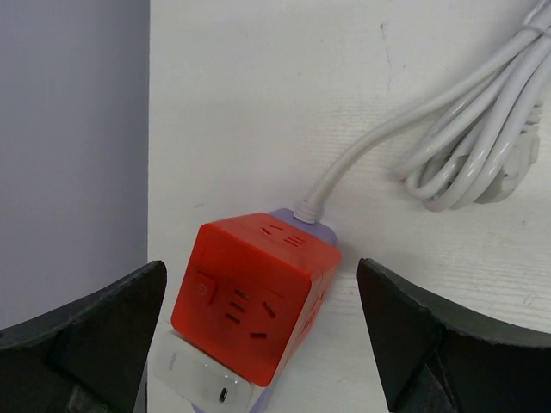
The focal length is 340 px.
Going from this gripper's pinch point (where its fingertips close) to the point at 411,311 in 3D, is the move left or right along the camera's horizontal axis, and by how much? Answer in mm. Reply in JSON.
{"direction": "right", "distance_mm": 44}

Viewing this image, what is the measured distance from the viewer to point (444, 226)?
19.8cm

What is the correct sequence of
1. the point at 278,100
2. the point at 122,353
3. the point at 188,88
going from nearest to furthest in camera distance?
the point at 122,353
the point at 278,100
the point at 188,88

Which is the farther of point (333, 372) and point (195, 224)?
point (195, 224)

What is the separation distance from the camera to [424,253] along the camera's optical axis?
203 millimetres

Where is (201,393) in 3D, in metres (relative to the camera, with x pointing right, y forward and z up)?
(-0.039, 0.163, -0.090)

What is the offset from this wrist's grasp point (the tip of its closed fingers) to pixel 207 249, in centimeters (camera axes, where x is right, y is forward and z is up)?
(-2.6, 0.5, 0.6)

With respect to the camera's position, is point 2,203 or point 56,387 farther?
point 2,203

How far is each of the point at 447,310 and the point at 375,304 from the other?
0.122 feet

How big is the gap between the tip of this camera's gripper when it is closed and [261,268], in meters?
0.004

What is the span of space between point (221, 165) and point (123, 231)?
0.12m

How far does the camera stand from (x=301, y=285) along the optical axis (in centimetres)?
13.9

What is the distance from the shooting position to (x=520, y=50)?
0.15 meters

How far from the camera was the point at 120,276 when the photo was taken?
29.9 cm

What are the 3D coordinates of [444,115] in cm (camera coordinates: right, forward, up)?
(8.8, 17.9, 5.0)

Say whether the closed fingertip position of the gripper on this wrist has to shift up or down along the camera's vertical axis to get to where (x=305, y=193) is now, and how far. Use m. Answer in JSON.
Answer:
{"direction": "up", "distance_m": 0.035}

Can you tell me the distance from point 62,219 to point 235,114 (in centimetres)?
15.3

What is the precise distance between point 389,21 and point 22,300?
12.04 inches

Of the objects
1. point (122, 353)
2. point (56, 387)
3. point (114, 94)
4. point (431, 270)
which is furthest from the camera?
point (114, 94)

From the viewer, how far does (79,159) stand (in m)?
0.26

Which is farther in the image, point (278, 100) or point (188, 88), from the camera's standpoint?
point (188, 88)

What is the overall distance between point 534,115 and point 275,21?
16.4 centimetres

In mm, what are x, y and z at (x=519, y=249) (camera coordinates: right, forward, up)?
(133, 185, -22)

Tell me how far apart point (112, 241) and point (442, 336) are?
0.28m

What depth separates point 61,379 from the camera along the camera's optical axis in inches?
2.92

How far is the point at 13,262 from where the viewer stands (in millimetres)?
228

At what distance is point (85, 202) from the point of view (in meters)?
0.27
